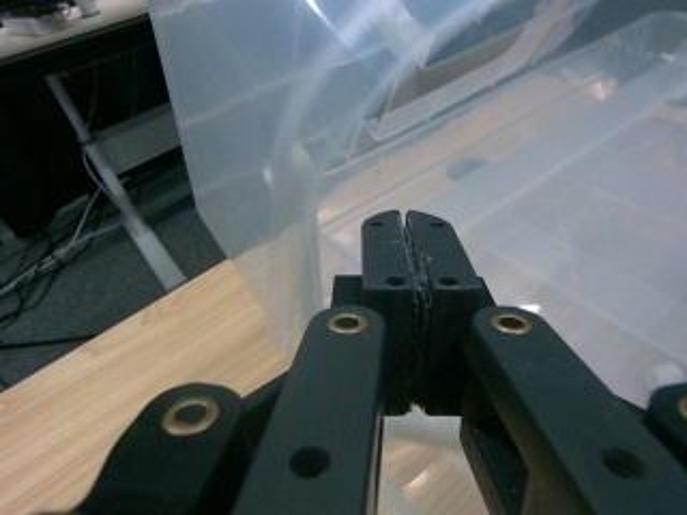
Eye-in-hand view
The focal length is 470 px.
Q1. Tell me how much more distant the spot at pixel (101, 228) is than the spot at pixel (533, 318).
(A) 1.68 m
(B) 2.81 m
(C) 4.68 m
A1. (A) 1.68 m

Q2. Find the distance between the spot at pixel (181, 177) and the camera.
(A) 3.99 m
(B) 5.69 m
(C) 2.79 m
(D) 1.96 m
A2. (D) 1.96 m

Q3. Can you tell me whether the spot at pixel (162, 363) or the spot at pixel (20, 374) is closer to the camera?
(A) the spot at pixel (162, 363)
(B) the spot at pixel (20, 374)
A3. (A) the spot at pixel (162, 363)

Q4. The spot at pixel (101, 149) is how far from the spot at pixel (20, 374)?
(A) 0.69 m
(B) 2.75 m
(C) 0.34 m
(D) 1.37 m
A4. (A) 0.69 m

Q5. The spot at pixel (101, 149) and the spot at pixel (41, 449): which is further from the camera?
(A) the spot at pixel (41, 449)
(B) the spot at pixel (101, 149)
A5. (B) the spot at pixel (101, 149)

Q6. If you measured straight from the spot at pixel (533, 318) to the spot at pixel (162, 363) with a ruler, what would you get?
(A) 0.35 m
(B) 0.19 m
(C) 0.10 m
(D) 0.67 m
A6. (A) 0.35 m

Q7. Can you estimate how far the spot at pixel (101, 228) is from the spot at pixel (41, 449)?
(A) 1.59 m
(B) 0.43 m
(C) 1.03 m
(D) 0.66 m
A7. (A) 1.59 m

